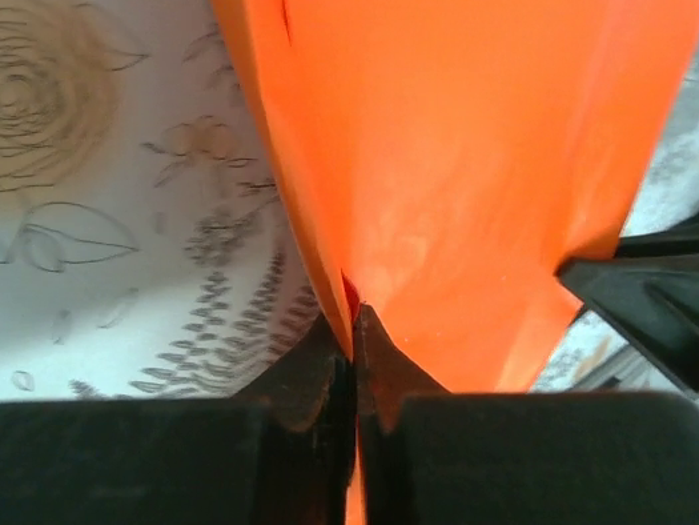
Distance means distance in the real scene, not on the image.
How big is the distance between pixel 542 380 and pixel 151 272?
14.21 inches

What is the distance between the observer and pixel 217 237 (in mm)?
145

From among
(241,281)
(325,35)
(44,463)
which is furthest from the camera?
(241,281)

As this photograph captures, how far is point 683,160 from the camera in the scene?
43.8 cm

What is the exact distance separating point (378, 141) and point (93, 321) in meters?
0.095

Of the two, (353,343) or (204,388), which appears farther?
(204,388)

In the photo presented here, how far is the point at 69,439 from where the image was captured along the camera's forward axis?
0.033 meters

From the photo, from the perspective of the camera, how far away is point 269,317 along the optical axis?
0.173 meters

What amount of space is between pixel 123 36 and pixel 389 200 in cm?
9.3

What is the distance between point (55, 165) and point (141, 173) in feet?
0.062

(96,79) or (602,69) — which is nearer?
(96,79)

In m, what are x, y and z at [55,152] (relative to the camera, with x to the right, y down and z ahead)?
(-0.062, -0.023, 0.107)

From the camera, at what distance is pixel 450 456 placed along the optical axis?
0.032 metres

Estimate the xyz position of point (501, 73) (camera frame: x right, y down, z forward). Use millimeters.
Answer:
(54, -67, 182)

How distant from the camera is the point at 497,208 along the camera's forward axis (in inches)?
8.07

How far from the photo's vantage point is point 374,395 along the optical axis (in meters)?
0.081

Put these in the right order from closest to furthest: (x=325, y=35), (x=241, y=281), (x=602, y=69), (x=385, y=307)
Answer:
(x=325, y=35) → (x=241, y=281) → (x=385, y=307) → (x=602, y=69)

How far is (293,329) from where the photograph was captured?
184 millimetres

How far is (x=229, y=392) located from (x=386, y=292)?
63 mm

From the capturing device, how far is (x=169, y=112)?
120 millimetres

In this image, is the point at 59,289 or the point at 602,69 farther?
the point at 602,69

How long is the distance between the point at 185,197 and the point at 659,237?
220mm

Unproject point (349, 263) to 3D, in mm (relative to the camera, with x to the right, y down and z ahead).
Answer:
(0, 0, 169)
